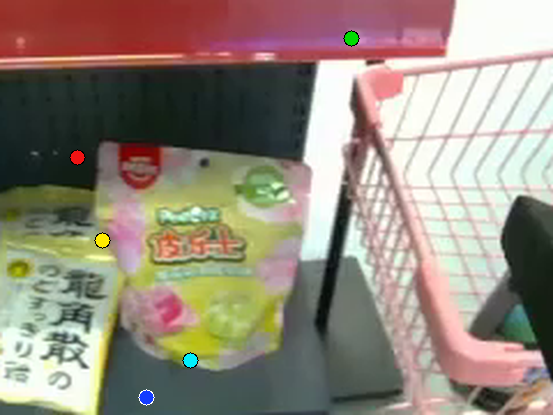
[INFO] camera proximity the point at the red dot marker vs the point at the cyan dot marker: The point at the cyan dot marker
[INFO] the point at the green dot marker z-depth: 37.5cm
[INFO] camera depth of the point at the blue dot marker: 65.4cm
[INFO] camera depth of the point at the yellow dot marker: 75.3cm
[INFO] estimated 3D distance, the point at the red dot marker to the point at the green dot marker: 48.2cm
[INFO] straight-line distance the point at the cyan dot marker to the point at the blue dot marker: 5.2cm
